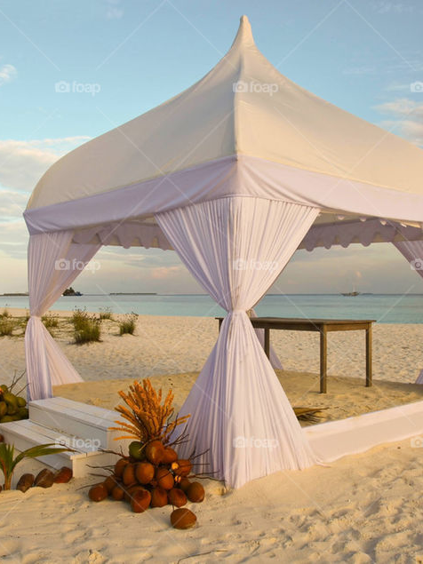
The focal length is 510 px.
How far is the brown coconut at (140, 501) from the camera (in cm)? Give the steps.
Endpoints: (139, 487), (139, 513)
Actual span ≈ 14.5 cm
Span in pixels = 513 − 487 = 26 px
Depth = focal length × actual span ÷ span in pixels = 510 × 14.5 ÷ 26 = 284.4 cm
